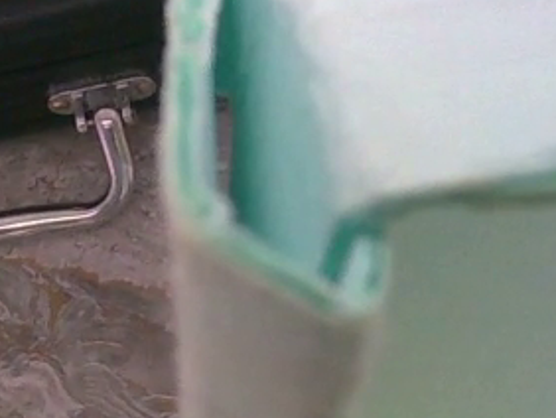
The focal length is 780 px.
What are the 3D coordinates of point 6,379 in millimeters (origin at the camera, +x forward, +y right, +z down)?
(242, -88, 55)

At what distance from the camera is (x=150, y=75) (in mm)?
255

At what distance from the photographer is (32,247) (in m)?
0.26

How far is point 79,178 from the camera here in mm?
274

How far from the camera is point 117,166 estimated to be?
25.4 cm

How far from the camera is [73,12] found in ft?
0.76

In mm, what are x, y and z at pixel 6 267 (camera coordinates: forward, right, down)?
(260, -94, 20)

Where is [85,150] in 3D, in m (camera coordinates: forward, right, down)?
(0.280, -0.070, -0.021)

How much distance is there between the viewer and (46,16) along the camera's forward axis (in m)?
0.23

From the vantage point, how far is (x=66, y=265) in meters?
0.26

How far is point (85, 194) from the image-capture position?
271mm

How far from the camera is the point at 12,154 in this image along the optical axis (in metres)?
0.28
